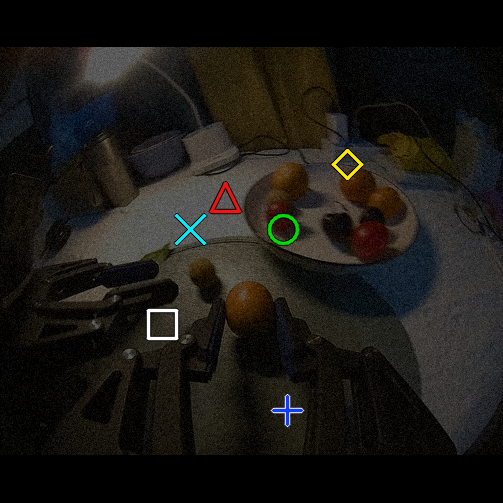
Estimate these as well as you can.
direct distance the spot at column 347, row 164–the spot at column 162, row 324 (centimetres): 34.6
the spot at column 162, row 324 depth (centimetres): 14.7
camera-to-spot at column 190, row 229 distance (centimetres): 23.0
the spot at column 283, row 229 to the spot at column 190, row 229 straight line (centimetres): 11.6
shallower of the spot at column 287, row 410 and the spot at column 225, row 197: spot at column 287, row 410
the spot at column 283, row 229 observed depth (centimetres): 17.8
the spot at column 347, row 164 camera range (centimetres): 27.4
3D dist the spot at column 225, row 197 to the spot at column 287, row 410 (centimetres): 25.8
